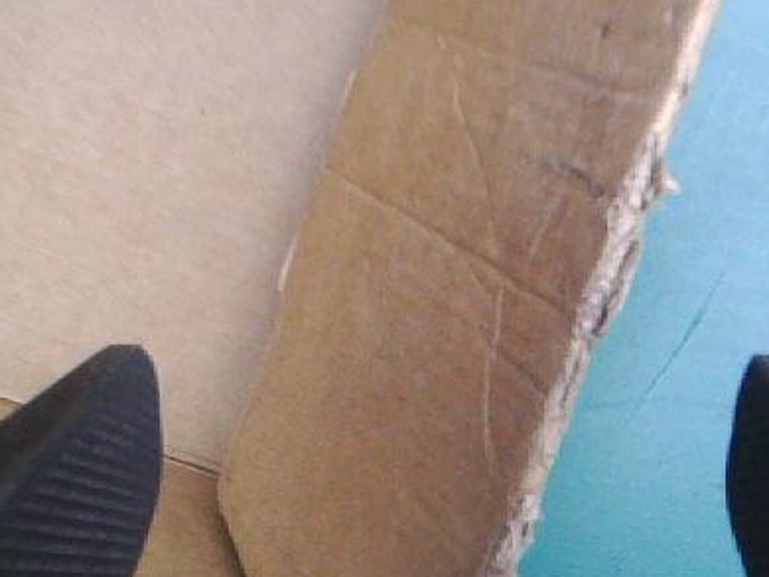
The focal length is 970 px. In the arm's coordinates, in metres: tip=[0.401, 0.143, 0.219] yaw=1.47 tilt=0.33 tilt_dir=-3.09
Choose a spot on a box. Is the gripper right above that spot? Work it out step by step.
Box: at (282, 81)
Where the gripper would land: (465, 268)
Offset right in the picture ≈ -0.048 m
Offset up in the picture ≈ 0.047 m
Picture right, in the arm's axes = (cos(yaw), sin(yaw)) = (cos(1.47), sin(1.47)) = (0.101, 0.995)
Picture up, in the arm's axes = (-sin(yaw), cos(yaw)) = (-0.995, 0.101)
Move = offset right · picture right + offset up · picture up = -0.048 · (0.101, 0.995) + 0.047 · (-0.995, 0.101) = (-0.052, -0.043) m
Goal = tip + move = (0.401, 0.143) + (-0.052, -0.043) = (0.349, 0.100) m
Length of the move = √((-0.052)² + (-0.043)²) = 0.067 m
Lined up (within 0.02 m)? 0.067 ≥ 0.02, so no
